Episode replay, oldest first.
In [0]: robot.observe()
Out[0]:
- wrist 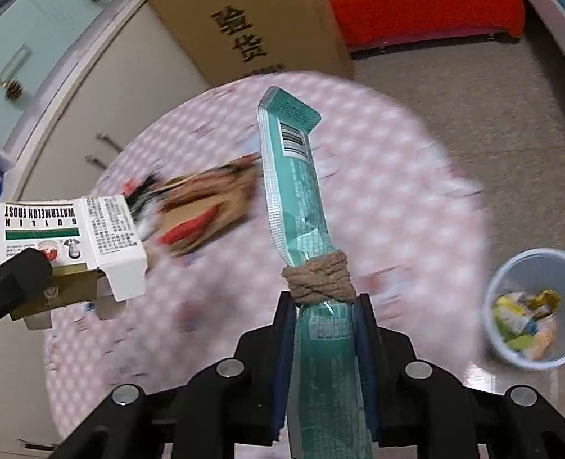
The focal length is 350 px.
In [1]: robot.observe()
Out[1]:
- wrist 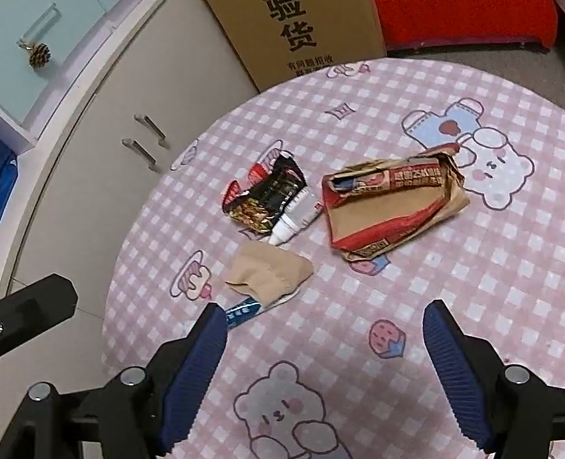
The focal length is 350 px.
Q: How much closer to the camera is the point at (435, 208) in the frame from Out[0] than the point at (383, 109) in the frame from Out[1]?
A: 8.2cm
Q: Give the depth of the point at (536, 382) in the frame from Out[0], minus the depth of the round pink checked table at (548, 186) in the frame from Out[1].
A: 41.4cm
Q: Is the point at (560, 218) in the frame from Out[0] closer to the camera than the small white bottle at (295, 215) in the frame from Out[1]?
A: no
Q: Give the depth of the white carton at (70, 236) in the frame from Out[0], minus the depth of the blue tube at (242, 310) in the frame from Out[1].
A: -14.1cm
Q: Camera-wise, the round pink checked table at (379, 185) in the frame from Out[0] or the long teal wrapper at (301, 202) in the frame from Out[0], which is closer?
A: the long teal wrapper
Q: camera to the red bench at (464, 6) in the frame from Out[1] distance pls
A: 99.7cm
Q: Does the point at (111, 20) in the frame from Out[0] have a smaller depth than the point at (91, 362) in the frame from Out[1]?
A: no
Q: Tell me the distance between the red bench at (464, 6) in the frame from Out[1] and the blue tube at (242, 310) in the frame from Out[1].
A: 137.0cm
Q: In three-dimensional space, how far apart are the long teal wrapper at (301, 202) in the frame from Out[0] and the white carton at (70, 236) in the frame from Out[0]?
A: 11.2cm
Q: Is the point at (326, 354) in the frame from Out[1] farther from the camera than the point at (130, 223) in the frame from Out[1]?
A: no
